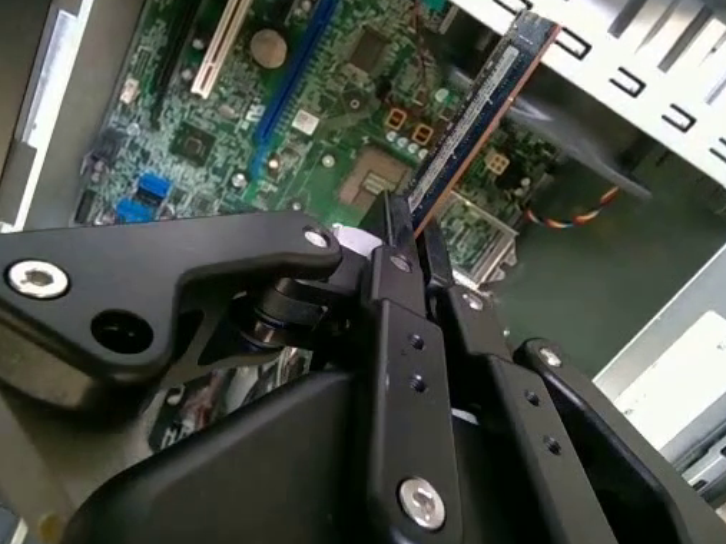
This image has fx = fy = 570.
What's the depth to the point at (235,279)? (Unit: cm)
9.1 centimetres

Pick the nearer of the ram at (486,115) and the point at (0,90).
the ram at (486,115)

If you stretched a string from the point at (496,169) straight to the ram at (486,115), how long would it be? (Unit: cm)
21.3 centimetres

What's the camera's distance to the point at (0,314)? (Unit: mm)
62 millimetres

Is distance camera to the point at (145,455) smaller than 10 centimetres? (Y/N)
Y

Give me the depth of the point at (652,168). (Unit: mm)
205 millimetres

